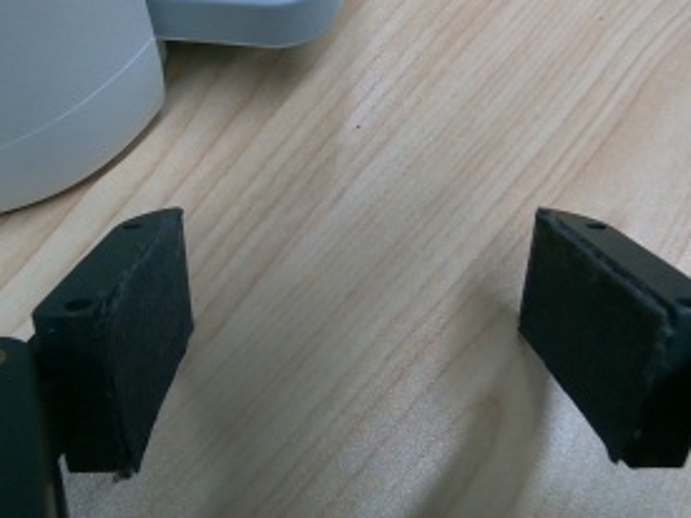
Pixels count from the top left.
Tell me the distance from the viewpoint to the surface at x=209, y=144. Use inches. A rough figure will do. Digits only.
5
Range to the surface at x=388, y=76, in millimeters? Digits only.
134
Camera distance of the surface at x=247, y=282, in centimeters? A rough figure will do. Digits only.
11
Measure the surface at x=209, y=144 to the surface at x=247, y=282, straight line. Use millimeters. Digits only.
35
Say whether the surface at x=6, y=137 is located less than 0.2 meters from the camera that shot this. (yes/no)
Yes.
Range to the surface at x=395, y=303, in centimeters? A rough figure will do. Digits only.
11
